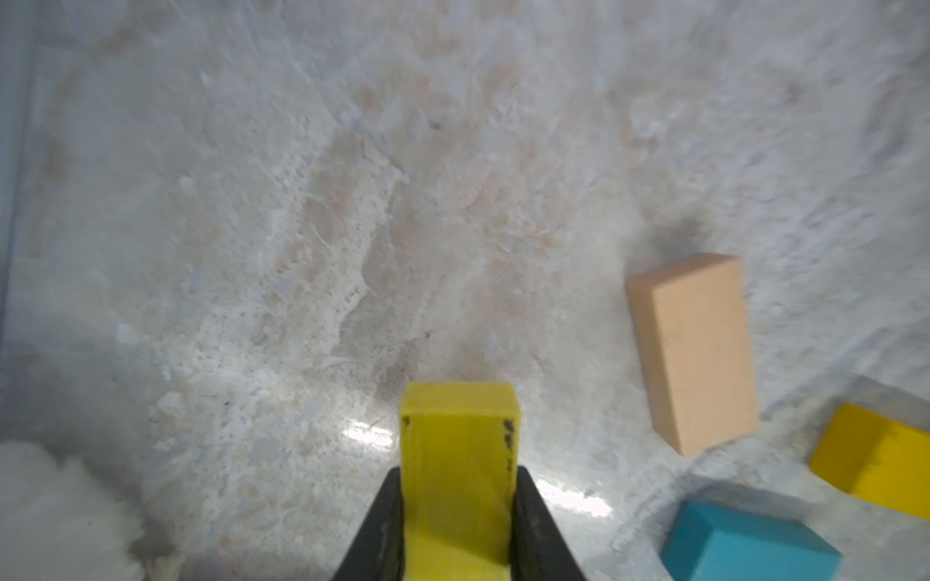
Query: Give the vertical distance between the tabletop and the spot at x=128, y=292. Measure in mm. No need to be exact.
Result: roughly 0 mm
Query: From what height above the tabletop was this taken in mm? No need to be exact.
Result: roughly 107 mm
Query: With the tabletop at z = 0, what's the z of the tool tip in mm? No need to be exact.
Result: roughly 24 mm
